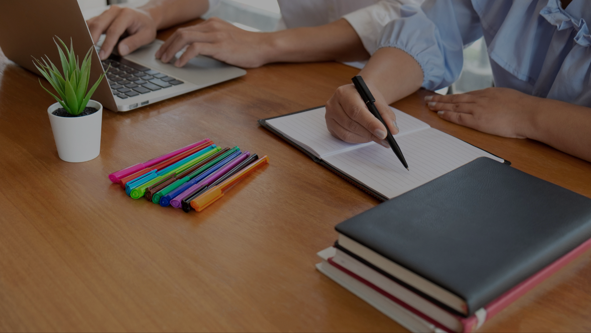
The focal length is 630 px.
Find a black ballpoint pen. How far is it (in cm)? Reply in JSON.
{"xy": [377, 115], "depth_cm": 75.8}
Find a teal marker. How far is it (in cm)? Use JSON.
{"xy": [190, 176], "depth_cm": 69.3}
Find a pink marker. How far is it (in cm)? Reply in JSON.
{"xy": [151, 163], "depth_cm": 71.6}
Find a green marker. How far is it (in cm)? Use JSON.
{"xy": [177, 170], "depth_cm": 70.1}
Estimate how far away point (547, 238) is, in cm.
56.0
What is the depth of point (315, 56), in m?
1.10
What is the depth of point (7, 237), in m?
0.61
